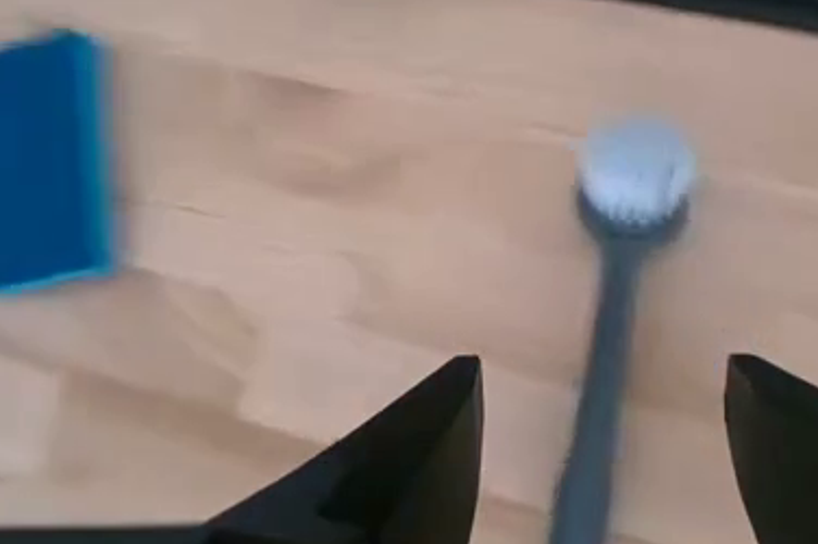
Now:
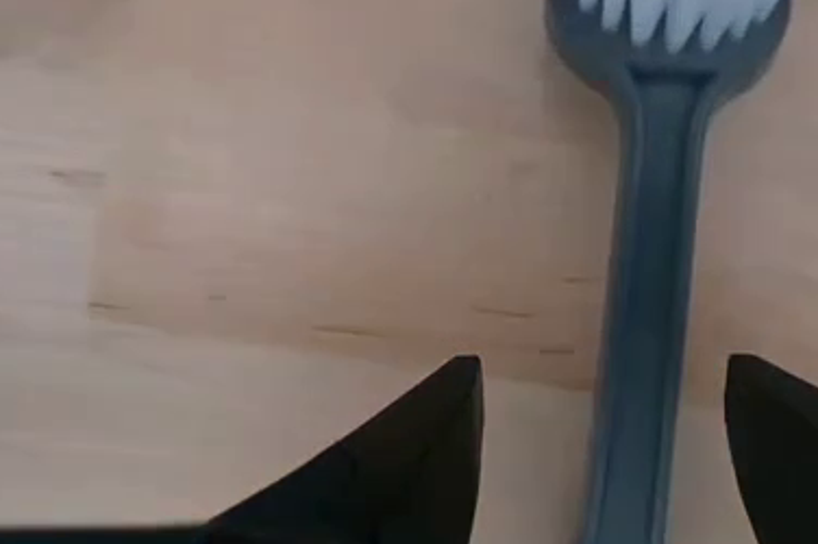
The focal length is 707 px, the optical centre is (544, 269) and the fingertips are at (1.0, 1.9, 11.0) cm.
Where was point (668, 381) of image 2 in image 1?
[623, 379]
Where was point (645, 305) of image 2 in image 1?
[616, 339]
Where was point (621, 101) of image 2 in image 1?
[603, 245]
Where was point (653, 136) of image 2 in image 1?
[616, 261]
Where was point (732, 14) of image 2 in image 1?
[648, 207]
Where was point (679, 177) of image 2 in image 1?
[626, 283]
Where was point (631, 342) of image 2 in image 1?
[600, 359]
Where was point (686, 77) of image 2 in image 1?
[633, 236]
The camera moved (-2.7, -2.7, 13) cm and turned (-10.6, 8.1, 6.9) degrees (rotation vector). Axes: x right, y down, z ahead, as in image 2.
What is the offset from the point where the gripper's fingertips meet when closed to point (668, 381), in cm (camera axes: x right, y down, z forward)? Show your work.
Match in image 1: (623, 379)
Lens distortion: small
Corrected for the turn = (623, 379) rotated by (10.6, -8.1, -6.9) degrees = (527, 243)
Shift in x = 527 − 668 = -141 px
Pixels from centre = 527 − 544 = -17 px
Depth = (focal length × move right − pixels from centre × move ahead) ÷ shift = (707 × (-2.7) − (-17) × 13) ÷ (-141) = (-1908.9 − (-221)) ÷ (-141) = -1687.9 ÷ (-141) = 12.0 cm
Right of the camera = (x − centre x) × depth ÷ focal length = (668 − 544) × 12.0 ÷ 707 = 2.1 cm
Down from the camera = (y − centre y) × depth ÷ focal length = (381 − 269) × 12.0 ÷ 707 = 1.9 cm
From the fingertips = (right, down, depth) − fingertips = (2.1, 1.9, 12.0) − (1.0, 1.9, 11.0) = (1.1, 0.0, 1.0) cm
Between the fingers? maybe
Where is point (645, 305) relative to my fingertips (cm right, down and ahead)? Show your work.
Match in image 1: (616, 339)
Lens distortion: small
Corrected for the turn = (616, 339) rotated by (10.6, -8.1, -6.9) degrees = (516, 205)
Shift in x = 516 − 645 = -129 px
Pixels from centre = 516 − 544 = -28 px
Depth = (focal length × move right − pixels from centre × move ahead) ÷ shift = (707 × (-2.7) − (-28) × 13) ÷ (-129) = (-1908.9 − (-364)) ÷ (-129) = -1544.9 ÷ (-129) = 12.0 cm
Right of the camera = (x − centre x) × depth ÷ focal length = (645 − 544) × 12.0 ÷ 707 = 1.7 cm
Down from the camera = (y − centre y) × depth ÷ focal length = (305 − 269) × 12.0 ÷ 707 = 0.6 cm
From the fingertips = (right, down, depth) − fingertips = (1.7, 0.6, 12.0) − (1.0, 1.9, 11.0) = (0.7, -1.3, 1.0) cm
Between the fingers? maybe
